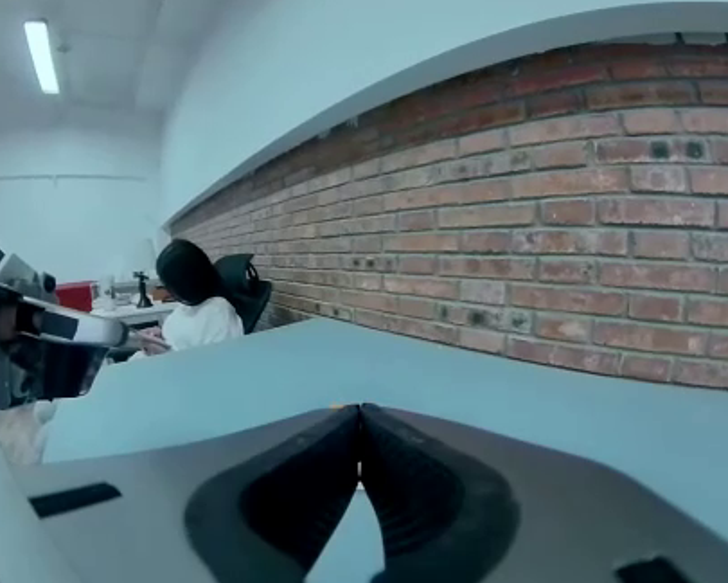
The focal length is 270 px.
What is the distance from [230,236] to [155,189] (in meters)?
2.721

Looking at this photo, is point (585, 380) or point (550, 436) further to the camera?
point (585, 380)

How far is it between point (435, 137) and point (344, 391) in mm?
642

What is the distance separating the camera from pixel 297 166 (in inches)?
41.12

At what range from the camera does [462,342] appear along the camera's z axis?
664mm

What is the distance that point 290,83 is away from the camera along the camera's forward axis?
31.58 inches

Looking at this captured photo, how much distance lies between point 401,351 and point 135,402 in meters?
0.594

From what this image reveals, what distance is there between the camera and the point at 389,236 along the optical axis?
0.781 m

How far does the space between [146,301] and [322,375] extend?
1.284 metres

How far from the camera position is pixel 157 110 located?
2780mm

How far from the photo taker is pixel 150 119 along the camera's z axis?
278.7 cm

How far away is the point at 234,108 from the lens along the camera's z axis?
1.146m

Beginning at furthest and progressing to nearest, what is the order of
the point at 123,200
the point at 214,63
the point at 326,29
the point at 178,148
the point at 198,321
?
the point at 123,200
the point at 178,148
the point at 214,63
the point at 198,321
the point at 326,29

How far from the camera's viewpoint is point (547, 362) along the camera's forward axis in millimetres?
527

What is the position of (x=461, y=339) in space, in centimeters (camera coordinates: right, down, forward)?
(24.6, 12.3, 66.7)

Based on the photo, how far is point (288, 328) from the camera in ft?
2.947

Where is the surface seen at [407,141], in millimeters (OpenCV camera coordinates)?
(122, -419, 690)

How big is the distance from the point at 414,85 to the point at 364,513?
0.826 meters

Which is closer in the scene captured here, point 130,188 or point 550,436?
point 550,436

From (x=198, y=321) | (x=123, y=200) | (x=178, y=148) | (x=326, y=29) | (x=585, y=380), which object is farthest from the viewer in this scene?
(x=123, y=200)

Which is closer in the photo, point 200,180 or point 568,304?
point 568,304

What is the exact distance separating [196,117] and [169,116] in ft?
5.236

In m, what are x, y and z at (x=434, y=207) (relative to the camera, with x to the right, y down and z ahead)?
(0.182, -0.215, 0.669)
